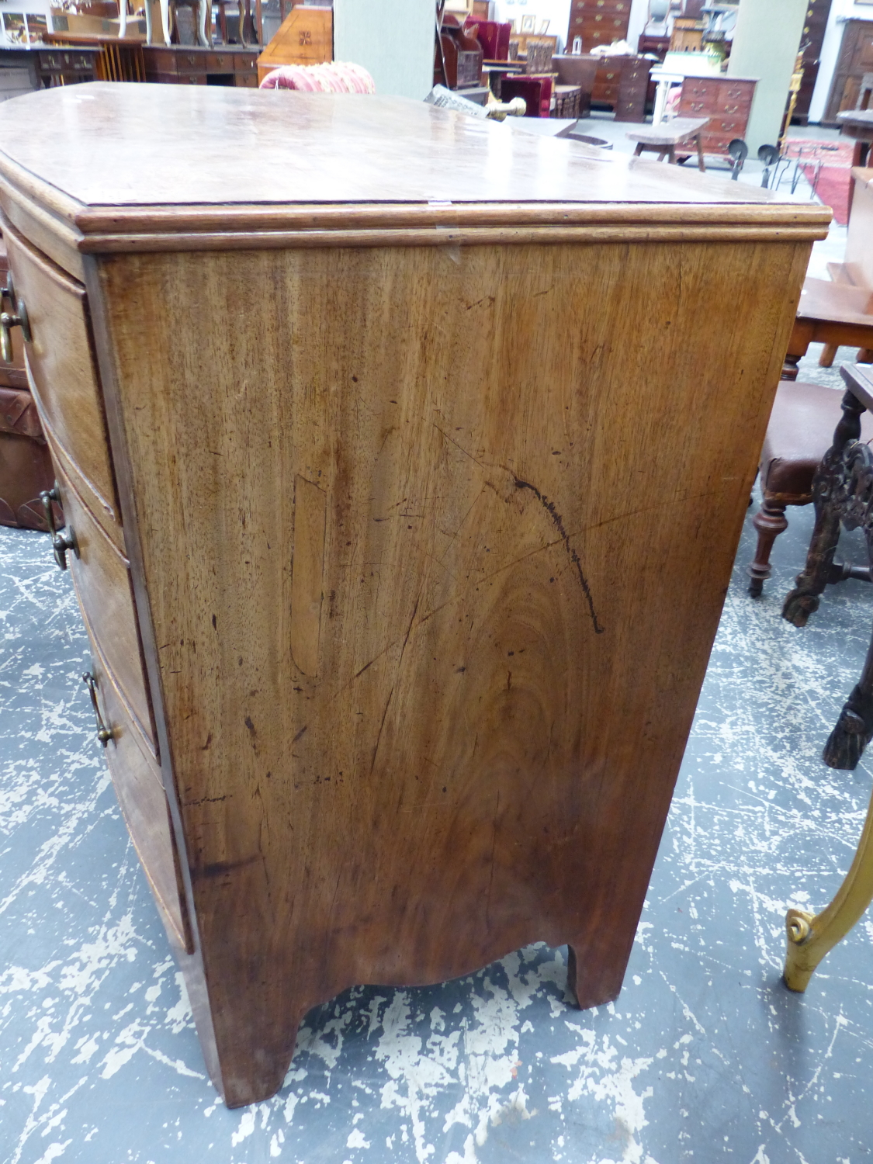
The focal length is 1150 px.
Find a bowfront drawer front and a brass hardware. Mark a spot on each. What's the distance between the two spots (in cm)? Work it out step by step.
Bowfront drawer front: at (142, 803), depth: about 102.7 cm
Brass hardware: at (58, 535), depth: about 99.7 cm
Offset across the image: about 24.7 cm
Depth offset = 102.7 - 99.7 = 3.0 cm
Straight-line distance = sqrt(offset across the image^2 + depth offset^2) = sqrt(24.7^2 + 3.0^2) = 24.9 cm
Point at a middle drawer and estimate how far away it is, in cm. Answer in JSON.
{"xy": [107, 605], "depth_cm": 90.7}
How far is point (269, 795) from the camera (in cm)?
85.1
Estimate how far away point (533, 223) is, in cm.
70.4
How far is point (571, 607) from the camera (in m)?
0.86
